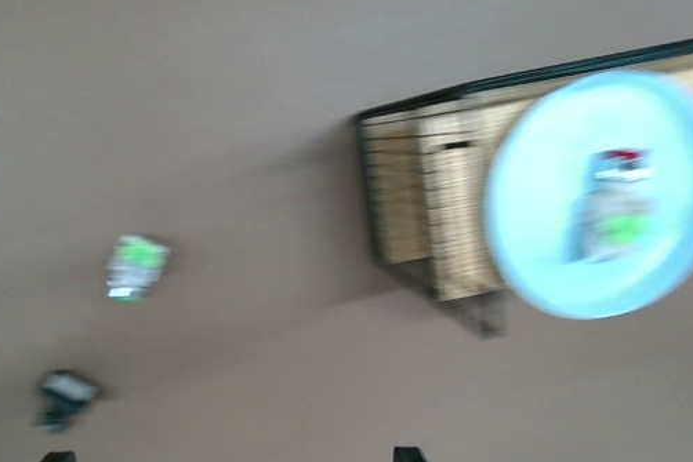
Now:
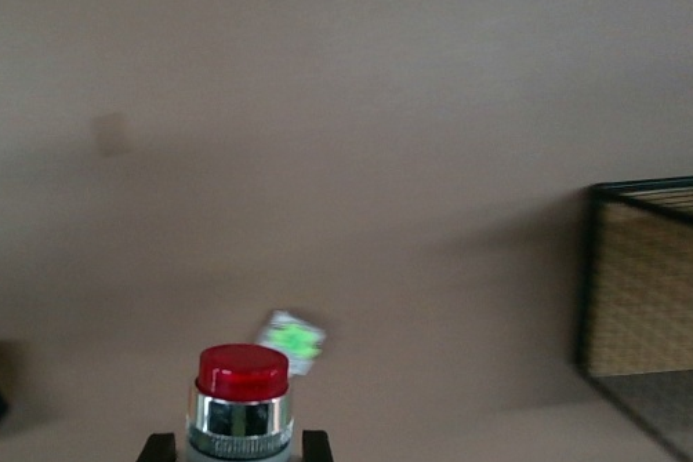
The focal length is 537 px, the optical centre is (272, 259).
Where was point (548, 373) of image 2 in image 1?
[357, 267]
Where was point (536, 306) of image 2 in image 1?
[334, 213]
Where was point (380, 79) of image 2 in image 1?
[180, 48]
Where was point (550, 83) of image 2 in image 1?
[306, 40]
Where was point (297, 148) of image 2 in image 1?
[126, 105]
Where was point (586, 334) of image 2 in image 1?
[376, 230]
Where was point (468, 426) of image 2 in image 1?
[303, 320]
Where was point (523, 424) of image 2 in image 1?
[347, 313]
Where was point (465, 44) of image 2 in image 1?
[239, 17]
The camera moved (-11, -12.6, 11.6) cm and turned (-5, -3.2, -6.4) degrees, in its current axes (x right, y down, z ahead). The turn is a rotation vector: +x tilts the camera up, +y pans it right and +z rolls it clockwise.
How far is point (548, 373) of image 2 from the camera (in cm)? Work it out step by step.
Match in image 1: (357, 267)
Lens distortion: small
Without the rotation = (357, 267) rotated by (5, 3.2, 6.4) degrees = (389, 231)
Parallax in x = 389 - 548 = -159 px
Pixels from centre = 389 - 272 = 117 px
Depth = (focal length * move right - pixels from centre * move ahead) / parallax = (537 * (-11) - 117 * 11.6) / (-159) = (-5907 - 1357.2) / (-159) = -7264.2 / (-159) = 45.7 cm
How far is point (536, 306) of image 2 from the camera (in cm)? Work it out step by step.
Match in image 1: (334, 213)
Lens distortion: small
Without the rotation = (334, 213) rotated by (5, 3.2, 6.4) degrees = (373, 174)
Parallax in x = 373 - 536 = -163 px
Pixels from centre = 373 - 272 = 101 px
Depth = (focal length * move right - pixels from centre * move ahead) / parallax = (537 * (-11) - 101 * 11.6) / (-163) = (-5907 - 1171.6) / (-163) = -7078.6 / (-163) = 43.4 cm
